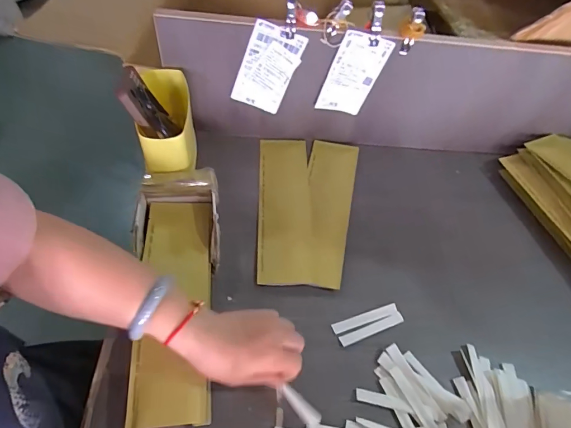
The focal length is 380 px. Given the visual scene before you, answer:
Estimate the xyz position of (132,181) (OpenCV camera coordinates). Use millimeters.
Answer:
(-642, -137, 1572)

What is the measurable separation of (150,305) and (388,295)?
30.8cm

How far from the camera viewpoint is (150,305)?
359 millimetres

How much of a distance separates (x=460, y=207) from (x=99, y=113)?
135.0 cm

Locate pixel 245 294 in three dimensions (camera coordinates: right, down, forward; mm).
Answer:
(-53, 106, 495)

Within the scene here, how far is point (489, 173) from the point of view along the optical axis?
2.152 ft

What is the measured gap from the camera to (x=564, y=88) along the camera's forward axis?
57.4 centimetres

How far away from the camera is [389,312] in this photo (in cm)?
49.4

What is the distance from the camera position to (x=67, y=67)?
145.4 cm

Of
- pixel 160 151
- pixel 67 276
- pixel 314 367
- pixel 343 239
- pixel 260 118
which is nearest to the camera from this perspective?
pixel 67 276

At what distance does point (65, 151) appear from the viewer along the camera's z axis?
5.248 ft

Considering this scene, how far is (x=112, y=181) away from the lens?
159.0cm

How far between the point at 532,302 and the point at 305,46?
1.641 ft

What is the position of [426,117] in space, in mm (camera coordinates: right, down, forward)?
(236, -162, 629)

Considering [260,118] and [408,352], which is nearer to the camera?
[408,352]

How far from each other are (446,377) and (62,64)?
1652 mm

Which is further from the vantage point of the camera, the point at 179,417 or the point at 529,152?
the point at 529,152

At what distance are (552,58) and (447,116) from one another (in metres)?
0.155

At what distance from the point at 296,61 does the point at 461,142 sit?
333 mm

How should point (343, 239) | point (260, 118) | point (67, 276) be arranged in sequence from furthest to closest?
point (260, 118) → point (343, 239) → point (67, 276)

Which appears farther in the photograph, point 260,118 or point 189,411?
point 260,118

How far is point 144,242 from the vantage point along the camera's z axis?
486mm

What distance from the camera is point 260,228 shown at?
0.551 meters
